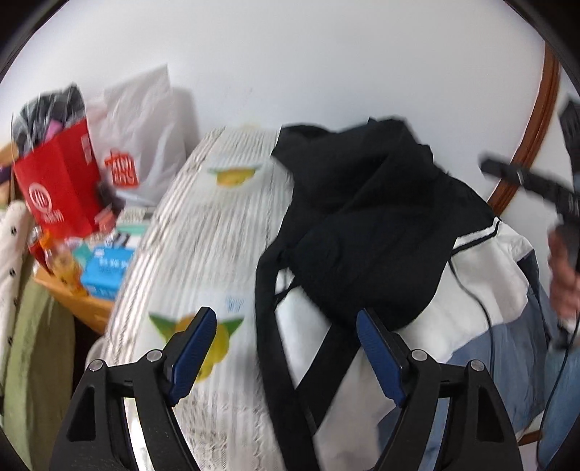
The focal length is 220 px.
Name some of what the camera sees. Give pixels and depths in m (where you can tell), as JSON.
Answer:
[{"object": "white plastic bag", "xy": [141, 145], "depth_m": 0.336}, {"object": "red paper bag", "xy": [62, 185]}]

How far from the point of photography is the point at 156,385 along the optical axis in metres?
0.054

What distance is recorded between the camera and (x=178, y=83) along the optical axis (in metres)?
0.342

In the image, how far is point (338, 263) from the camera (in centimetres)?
17.8

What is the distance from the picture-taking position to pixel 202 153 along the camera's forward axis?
1.107ft

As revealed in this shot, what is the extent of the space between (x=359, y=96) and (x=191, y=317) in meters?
0.508

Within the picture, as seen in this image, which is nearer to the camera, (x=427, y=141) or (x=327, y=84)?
(x=327, y=84)

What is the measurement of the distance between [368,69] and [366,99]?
76mm

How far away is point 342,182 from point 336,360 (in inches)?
6.93

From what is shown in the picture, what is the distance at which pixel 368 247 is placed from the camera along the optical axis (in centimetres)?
17.9

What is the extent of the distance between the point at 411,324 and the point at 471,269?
21.2cm

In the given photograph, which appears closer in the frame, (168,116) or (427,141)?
(168,116)

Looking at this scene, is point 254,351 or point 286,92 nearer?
point 254,351

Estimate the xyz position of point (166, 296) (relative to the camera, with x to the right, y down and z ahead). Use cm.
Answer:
(-10.9, 4.0, 17.9)

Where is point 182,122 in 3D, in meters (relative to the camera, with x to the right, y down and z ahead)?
(-0.244, -0.303, 0.415)

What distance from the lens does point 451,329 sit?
171mm

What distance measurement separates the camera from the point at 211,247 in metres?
0.223

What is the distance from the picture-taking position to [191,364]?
0.075 m
